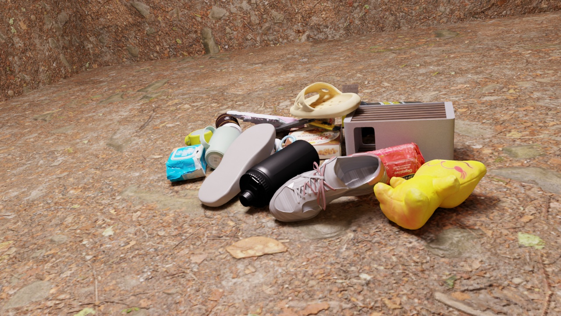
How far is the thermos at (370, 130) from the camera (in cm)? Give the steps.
Edge pixels: (342, 126), (421, 102)
Actual span across the view ≈ 21.8 cm
Apparent span = √((421 - 342)² + (126 - 102)²) = 83 px
Focal length ≈ 400 px
Depth = focal length · actual span / apparent span = 400 · 21.8 / 83 = 105.1 cm
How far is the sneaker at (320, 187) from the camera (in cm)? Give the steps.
Edge pixels: (269, 211), (383, 164)
Actual span across the view ≈ 22.7 cm
Apparent span = √((383 - 269)² + (211 - 164)²) = 123 px
Depth = focal length · actual span / apparent span = 400 · 22.7 / 123 = 73.8 cm
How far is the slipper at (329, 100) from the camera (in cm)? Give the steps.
Edge pixels: (294, 100), (361, 100)
Actual span across the view ≈ 16.8 cm
Apparent span = 361 - 294 = 67 px
Depth = focal length · actual span / apparent span = 400 · 16.8 / 67 = 100.3 cm
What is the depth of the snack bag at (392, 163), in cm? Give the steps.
Edge pixels: (365, 152), (424, 162)
Actual span across the view ≈ 12.4 cm
Apparent span = √((424 - 365)² + (162 - 152)²) = 60 px
Depth = focal length · actual span / apparent span = 400 · 12.4 / 60 = 82.7 cm
